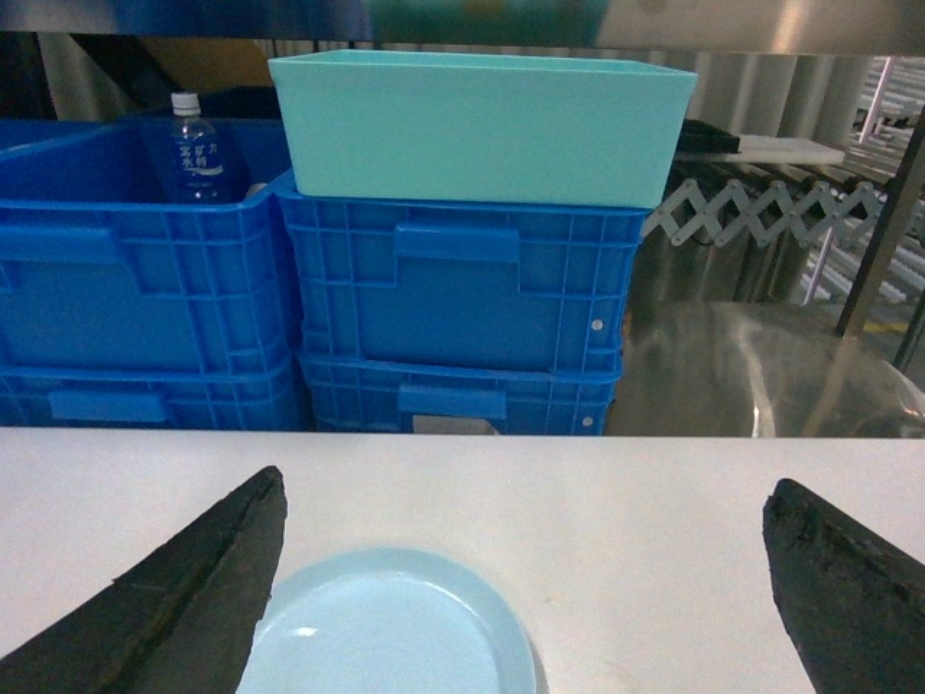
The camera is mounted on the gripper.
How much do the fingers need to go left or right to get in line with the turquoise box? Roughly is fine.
Close to 10 mm left.
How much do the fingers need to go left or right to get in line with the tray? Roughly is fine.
Close to 65 mm left.
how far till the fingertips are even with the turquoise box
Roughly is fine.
Around 396 mm forward.
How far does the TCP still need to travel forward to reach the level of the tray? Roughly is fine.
Close to 154 mm.
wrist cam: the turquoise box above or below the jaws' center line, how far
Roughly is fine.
Target offset 7 mm up.
